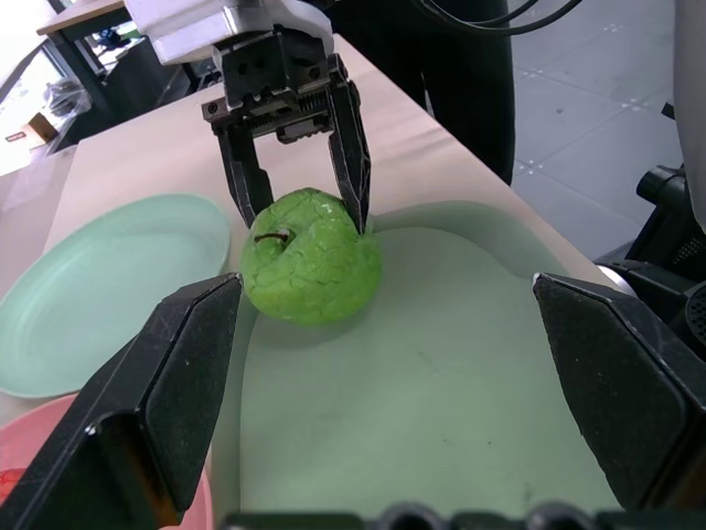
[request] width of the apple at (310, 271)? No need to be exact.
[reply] roughly 6 centimeters
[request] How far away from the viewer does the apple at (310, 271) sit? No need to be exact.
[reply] Around 21 centimeters.
